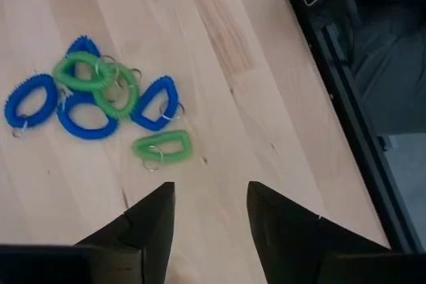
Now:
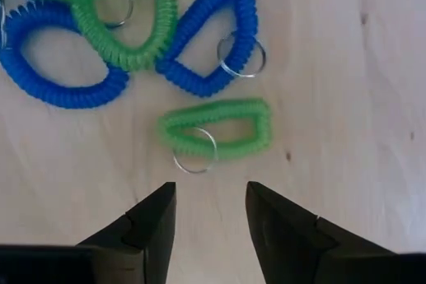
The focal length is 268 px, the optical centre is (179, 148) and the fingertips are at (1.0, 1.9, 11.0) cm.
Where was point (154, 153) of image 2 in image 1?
[131, 161]
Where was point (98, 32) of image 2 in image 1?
[104, 103]
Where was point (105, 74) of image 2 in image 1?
[107, 122]
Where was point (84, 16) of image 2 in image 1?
[98, 96]
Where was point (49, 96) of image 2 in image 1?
[80, 133]
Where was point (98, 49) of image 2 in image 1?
[103, 110]
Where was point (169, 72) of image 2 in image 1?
[137, 120]
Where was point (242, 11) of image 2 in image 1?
[170, 91]
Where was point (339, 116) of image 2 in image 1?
[229, 137]
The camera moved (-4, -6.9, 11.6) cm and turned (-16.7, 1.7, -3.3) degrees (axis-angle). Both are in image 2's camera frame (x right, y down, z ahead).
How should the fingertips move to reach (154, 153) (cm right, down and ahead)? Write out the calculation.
In image 1: (131, 161)
Lens distortion: small
Without the rotation = (131, 161) rotated by (16.7, -1.7, 3.3) degrees = (123, 78)
Parallax in y = 78 - 153 = -75 px
Pixels from centre = 78 - 148 = -70 px
Depth = (focal length * move down - pixels from centre * move ahead) / parallax = (268 * (-6.9) - (-70) * 11.6) / (-75) = (-1849.2 - (-812)) / (-75) = -1037.2 / (-75) = 13.8 cm
Right of the camera = (x - centre x) * depth / focal length = (154 - 179) * 13.8 / 268 = -1.3 cm
Down from the camera = (y - centre y) * depth / focal length = (153 - 148) * 13.8 / 268 = 0.3 cm
Offset = (right, down, depth) - fingertips = (-1.3, 0.3, 13.8) - (1.0, 1.9, 11.0) = (-2.3, -1.6, 2.8) cm
Between the fingers? no
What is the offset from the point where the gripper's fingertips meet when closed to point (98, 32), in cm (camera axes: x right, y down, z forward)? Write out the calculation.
In image 1: (104, 103)
Lens distortion: small
Without the rotation = (104, 103) rotated by (16.7, -1.7, 3.3) degrees = (93, 10)
Parallax in y = 10 - 32 = -22 px
Pixels from centre = 10 - 148 = -138 px
Depth = (focal length * move down - pixels from centre * move ahead) / parallax = (268 * (-6.9) - (-138) * 11.6) / (-22) = (-1849.2 - (-1600.8)) / (-22) = -248.4 / (-22) = 11.3 cm
Right of the camera = (x - centre x) * depth / focal length = (98 - 179) * 11.3 / 268 = -3.4 cm
Down from the camera = (y - centre y) * depth / focal length = (32 - 148) * 11.3 / 268 = -4.9 cm
Offset = (right, down, depth) - fingertips = (-3.4, -4.9, 11.3) - (1.0, 1.9, 11.0) = (-4.4, -6.8, 0.3) cm
Between the fingers? no
